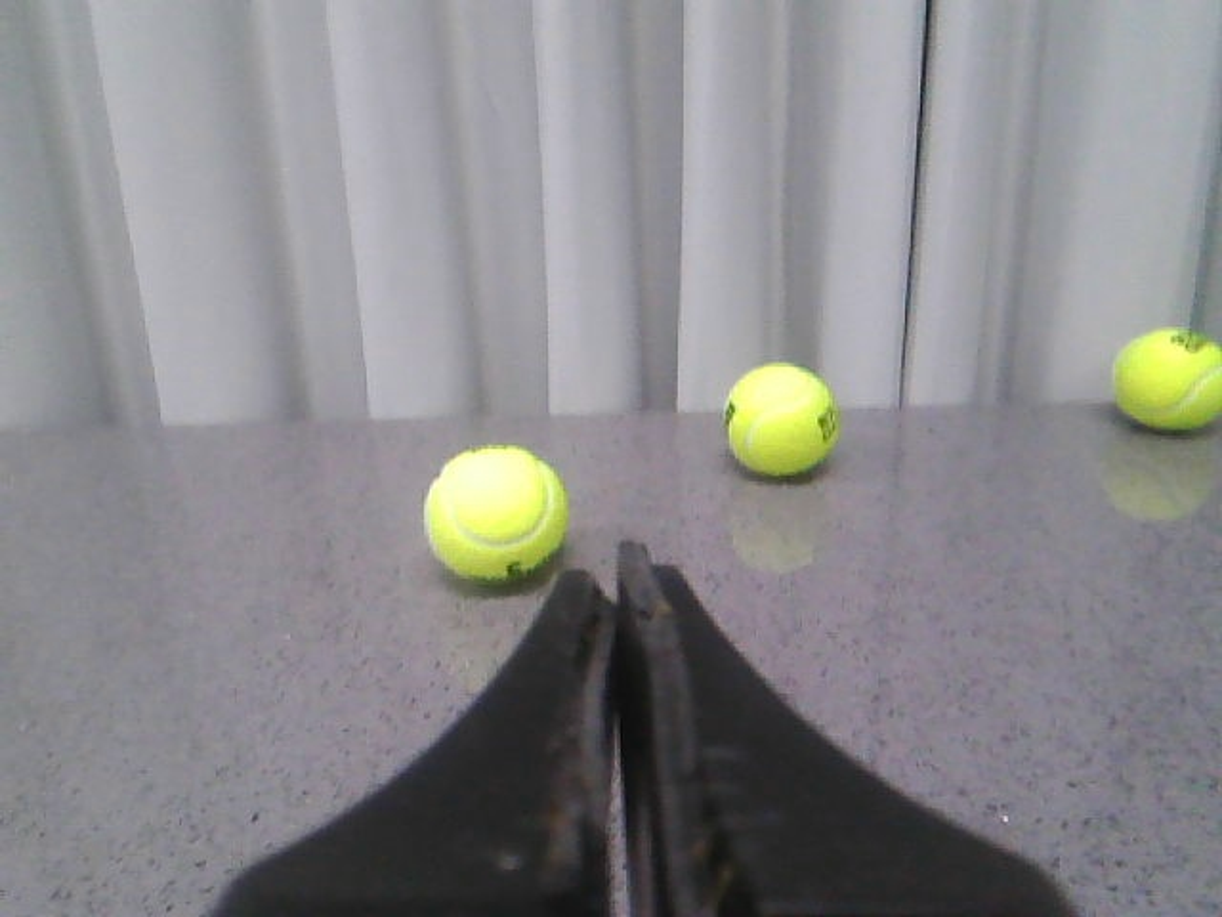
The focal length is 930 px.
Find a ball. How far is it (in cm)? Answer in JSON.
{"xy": [499, 501], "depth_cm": 42.7}
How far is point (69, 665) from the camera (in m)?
0.409
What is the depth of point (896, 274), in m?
0.657
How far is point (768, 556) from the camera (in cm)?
47.1
